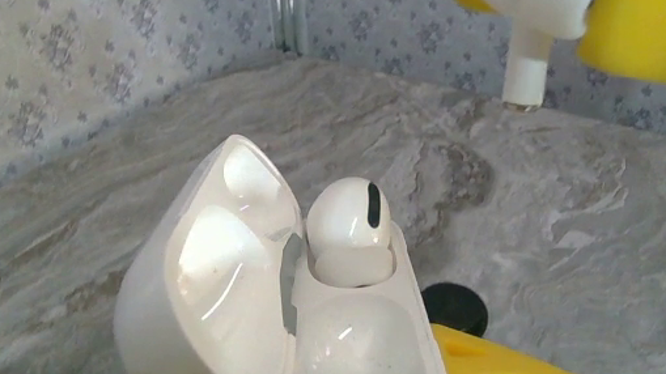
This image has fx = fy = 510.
In 'the earbud at (348, 220) is ___ the camera than the black round disc', which phrase, closer to or farther from, would make the sentence right?
Closer to.

Drawing a vertical line through the earbud at (348, 220), how many of the black round disc and the earbud at (348, 220) lie strictly to its left in the picture: one or none?
None.

Facing the camera, which way do I nudge the earbud at (348, 220) so it gets nearer the black round disc, my right or left?
Left.

If an object sitting exactly at the photo's centre swapped places with the lid, which way would that object move, right or left?
Left.

If you were moving the lid instead, would you move it left or right, as the camera sees it, to put it dead centre?
Right.

Once the picture is rotated 180 degrees, which would have the larger top-origin y pixel value, the earbud at (348, 220) or the black round disc?
The earbud.

